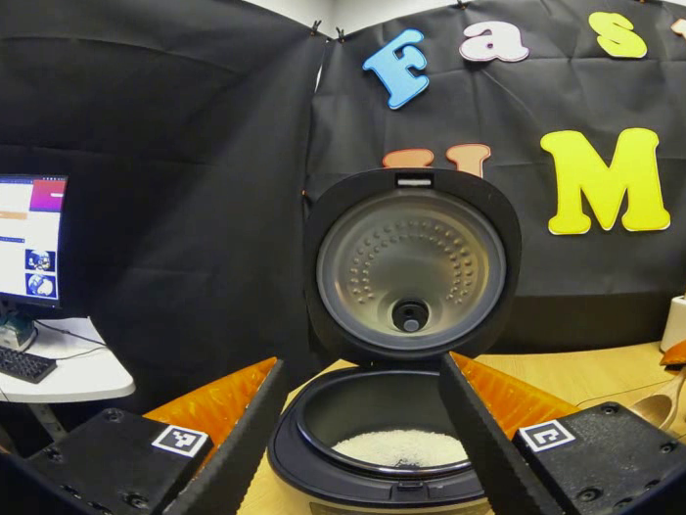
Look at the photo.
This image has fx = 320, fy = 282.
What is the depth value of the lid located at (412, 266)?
31.6 centimeters
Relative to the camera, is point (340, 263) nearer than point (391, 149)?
yes
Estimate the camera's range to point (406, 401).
30.8 centimeters
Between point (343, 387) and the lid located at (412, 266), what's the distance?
16.0 centimeters
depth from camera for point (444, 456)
25.4 centimeters
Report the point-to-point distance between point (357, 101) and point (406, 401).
103.9 centimeters
